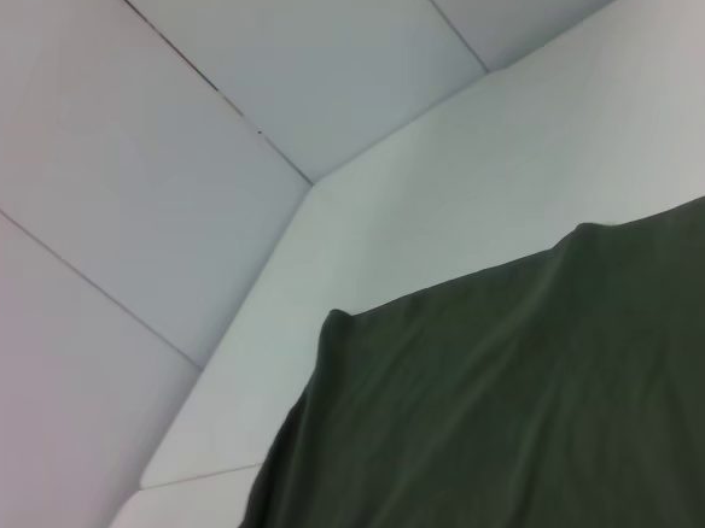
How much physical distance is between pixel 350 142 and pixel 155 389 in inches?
19.02

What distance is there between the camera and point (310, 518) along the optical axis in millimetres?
571

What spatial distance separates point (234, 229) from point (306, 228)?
0.113 m

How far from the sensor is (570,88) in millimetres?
786

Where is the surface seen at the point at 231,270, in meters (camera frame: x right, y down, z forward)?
(-0.186, 0.010, 1.125)

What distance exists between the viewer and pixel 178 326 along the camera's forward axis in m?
1.049

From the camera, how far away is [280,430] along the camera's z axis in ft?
2.245

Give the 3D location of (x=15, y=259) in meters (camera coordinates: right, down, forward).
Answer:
(-0.421, -0.005, 0.927)

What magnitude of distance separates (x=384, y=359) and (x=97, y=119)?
0.617 metres

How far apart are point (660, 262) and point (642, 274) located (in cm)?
1.4

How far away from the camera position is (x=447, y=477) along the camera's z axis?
1.610 ft

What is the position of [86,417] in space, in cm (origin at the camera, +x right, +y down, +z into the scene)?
(-33.7, 19.5, 93.7)

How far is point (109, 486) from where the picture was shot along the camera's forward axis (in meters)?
0.931

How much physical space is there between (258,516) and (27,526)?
0.399 metres

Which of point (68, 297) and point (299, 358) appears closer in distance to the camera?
point (299, 358)

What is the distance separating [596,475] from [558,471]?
0.027m

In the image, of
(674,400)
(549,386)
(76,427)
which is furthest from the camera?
(76,427)

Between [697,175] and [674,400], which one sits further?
[697,175]

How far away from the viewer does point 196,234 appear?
1101 mm

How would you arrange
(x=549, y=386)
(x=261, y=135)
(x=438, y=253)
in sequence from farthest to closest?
(x=261, y=135), (x=438, y=253), (x=549, y=386)

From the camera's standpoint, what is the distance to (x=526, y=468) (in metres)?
0.446

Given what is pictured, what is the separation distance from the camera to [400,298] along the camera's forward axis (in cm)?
71.8
